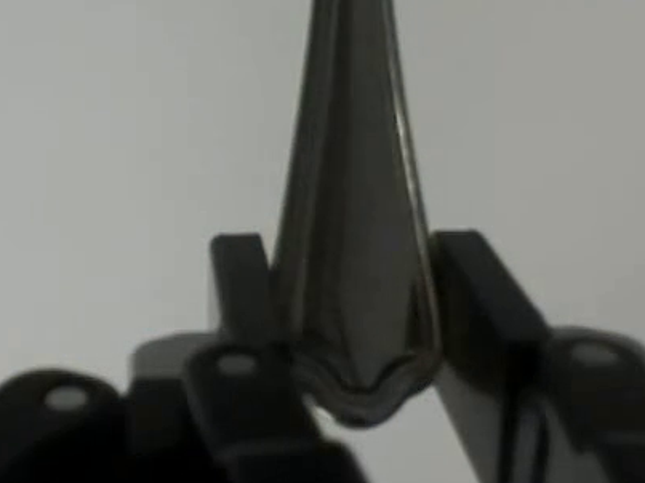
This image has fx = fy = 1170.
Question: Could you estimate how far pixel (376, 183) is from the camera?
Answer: 16.9 centimeters

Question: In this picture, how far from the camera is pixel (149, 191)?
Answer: 40.1 centimeters

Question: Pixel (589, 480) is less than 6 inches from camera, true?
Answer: yes

